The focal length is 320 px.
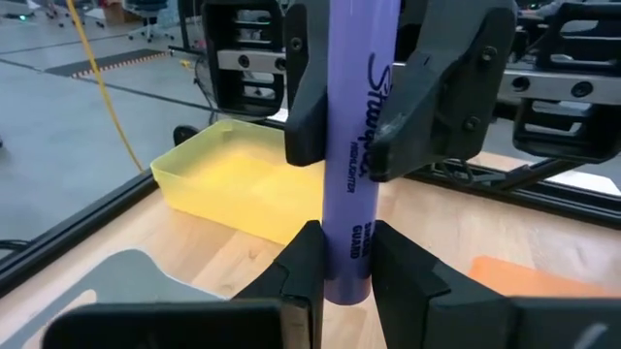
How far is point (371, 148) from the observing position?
7.5cm

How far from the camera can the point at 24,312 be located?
30.0 cm

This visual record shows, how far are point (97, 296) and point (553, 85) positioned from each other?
336 mm

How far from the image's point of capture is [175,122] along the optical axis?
2.553 meters

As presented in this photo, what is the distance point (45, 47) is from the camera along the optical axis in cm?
393.1

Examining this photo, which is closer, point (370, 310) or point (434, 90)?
point (434, 90)

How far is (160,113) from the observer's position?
105.32 inches

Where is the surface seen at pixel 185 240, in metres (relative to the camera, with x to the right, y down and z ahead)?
(-0.160, 0.080, 0.394)

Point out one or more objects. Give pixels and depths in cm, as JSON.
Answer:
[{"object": "purple marker", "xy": [347, 145], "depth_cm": 8.1}]

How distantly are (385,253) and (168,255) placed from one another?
35.6 centimetres

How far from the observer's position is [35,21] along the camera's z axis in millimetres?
4967

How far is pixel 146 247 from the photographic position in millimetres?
380

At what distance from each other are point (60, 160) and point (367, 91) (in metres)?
2.563

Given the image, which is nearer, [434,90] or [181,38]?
[434,90]

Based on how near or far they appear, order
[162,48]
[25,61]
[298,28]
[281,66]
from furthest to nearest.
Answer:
[162,48]
[25,61]
[281,66]
[298,28]

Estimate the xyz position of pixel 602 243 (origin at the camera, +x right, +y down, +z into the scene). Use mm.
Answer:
(408, 94, 438)

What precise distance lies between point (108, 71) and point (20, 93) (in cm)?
86.3

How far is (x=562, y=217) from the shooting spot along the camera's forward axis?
1.579 feet
